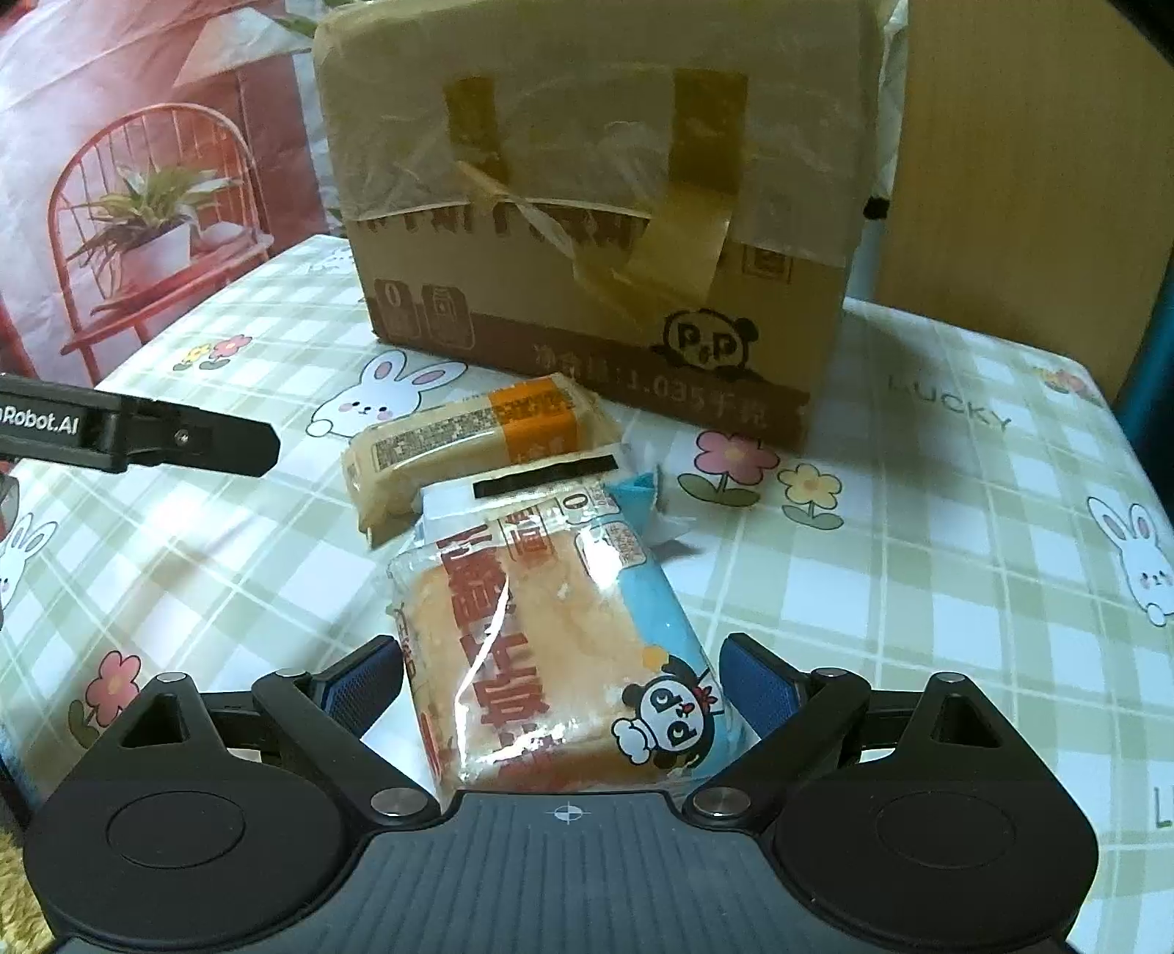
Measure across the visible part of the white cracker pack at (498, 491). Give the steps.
Real size ≈ 9.6 cm
Edges: (421, 516), (630, 450)
Apparent size = √((630 − 421)² + (516 − 450)²) = 219 px
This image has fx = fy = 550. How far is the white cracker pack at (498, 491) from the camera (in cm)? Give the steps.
Depth = focal length × real size ÷ apparent size = 550 × 9.6 ÷ 219 = 24.1 cm
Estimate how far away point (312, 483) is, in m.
0.279
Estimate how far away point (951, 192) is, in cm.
40.8
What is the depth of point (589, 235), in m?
0.238
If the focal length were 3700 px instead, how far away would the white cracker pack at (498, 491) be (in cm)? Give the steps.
Depth = focal length × real size ÷ apparent size = 3700 × 9.6 ÷ 219 = 162.2 cm
